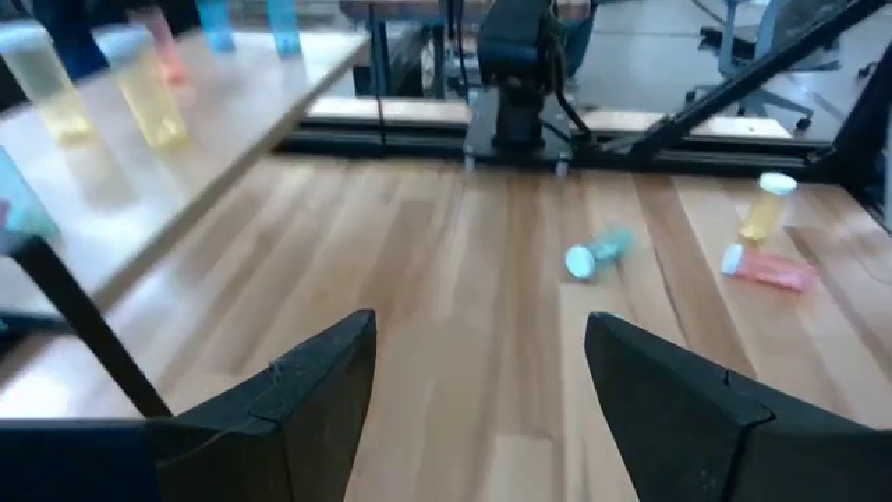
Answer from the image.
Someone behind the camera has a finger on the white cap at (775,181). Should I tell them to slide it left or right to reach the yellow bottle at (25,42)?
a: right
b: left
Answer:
b
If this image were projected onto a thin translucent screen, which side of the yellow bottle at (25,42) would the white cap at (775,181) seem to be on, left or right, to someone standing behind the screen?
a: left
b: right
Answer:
a
